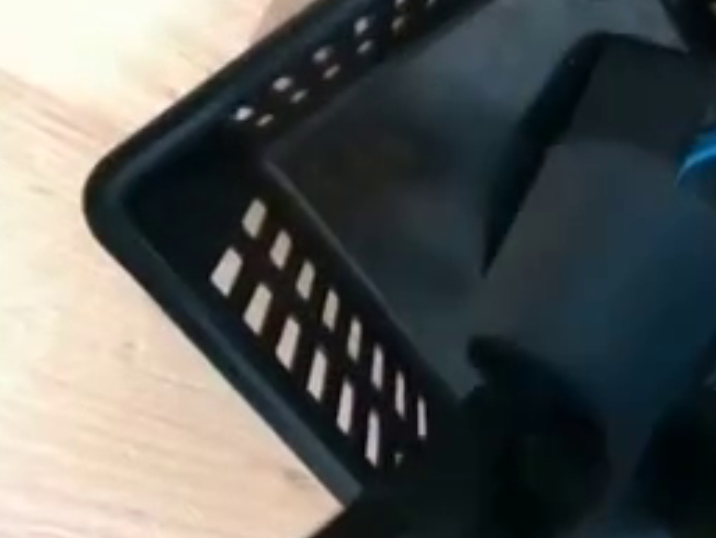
1. What is the true 3D distance from pixel 469,294 to pixel 196,143, in centimeters?
7.6 cm.
2. camera to pixel 678,416 distance pls
[centimeters]
9.3 cm.
3. Give the depth of pixel 536,447 relative to the camera. [centimeters]
9.7 cm.
4. What's the depth to pixel 6,85, in centimeters?
16.4 cm.
5. Is the separation between pixel 714,402 and the camera under 6 cm?
Nope.
